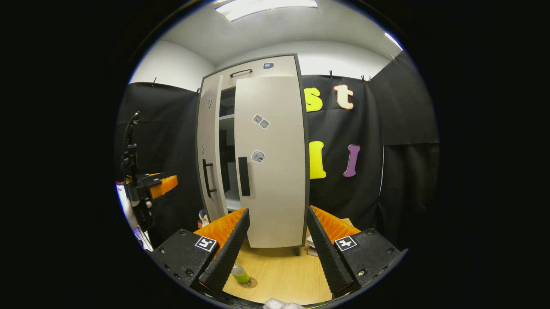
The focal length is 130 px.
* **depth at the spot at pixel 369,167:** 0.870m
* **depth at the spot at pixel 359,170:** 0.894m
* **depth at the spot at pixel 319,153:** 0.935m
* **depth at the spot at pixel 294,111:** 0.413m
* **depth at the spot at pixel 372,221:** 0.880m
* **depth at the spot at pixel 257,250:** 0.574m
